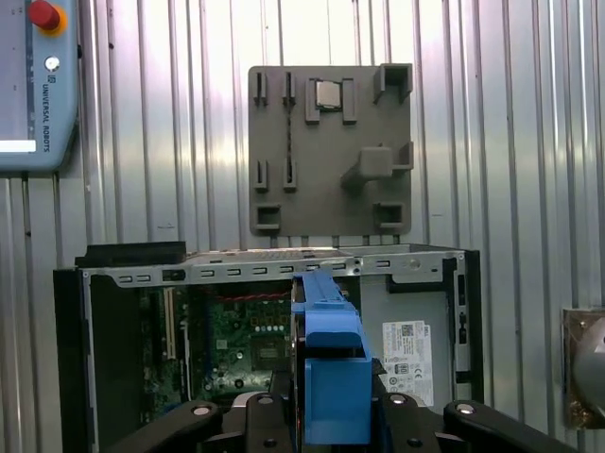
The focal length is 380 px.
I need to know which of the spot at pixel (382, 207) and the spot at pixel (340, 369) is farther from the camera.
I think the spot at pixel (382, 207).

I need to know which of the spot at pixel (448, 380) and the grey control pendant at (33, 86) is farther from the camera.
I think the grey control pendant at (33, 86).

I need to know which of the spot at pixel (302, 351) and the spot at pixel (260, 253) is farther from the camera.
I think the spot at pixel (260, 253).

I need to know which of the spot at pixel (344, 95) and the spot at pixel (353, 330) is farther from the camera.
I think the spot at pixel (344, 95).

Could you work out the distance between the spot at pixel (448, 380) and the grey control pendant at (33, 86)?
About 560 mm.

